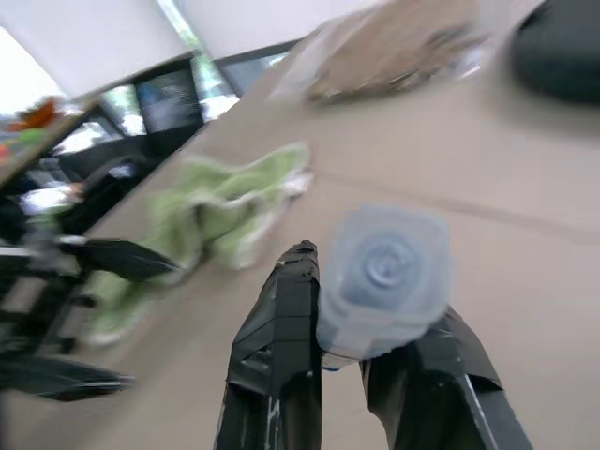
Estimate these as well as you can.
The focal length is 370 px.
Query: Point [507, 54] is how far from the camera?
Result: 36.1 cm
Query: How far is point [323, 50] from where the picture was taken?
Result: 51.1 cm
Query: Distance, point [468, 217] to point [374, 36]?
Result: 29.7 cm
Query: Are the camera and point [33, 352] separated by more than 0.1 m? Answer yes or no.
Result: Yes
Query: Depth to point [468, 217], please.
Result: 26.0 cm
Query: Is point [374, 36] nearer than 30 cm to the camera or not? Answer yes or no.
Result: No
